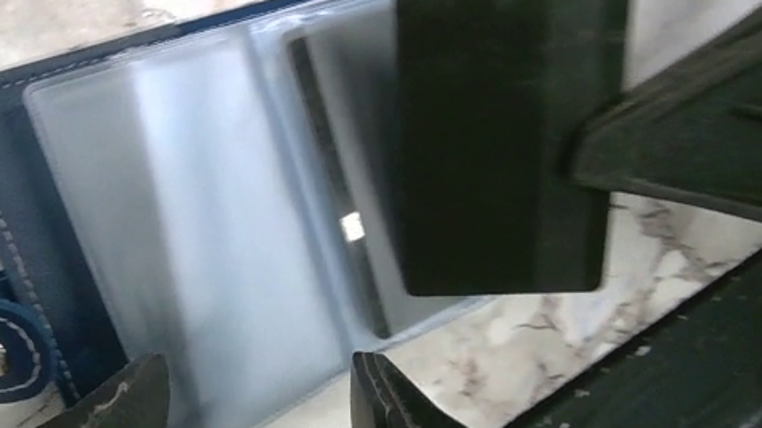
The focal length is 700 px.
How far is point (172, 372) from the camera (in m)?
0.17
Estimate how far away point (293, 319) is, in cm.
18.4
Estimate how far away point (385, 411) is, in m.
0.11
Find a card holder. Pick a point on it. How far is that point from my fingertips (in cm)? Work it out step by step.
Where the fingertips would meet: at (262, 368), depth: about 14.9 cm
Card holder: at (196, 142), depth: about 16.8 cm
Forward = object depth - fingertip depth = 16.8 - 14.9 = 1.9 cm
Right of the fingertips: about -1.7 cm
Down from the fingertips: about -5.2 cm
Straight-line distance = sqrt(forward^2 + right^2 + down^2) = sqrt(1.9^2 + (-1.7)^2 + (-5.2)^2) = 5.8 cm
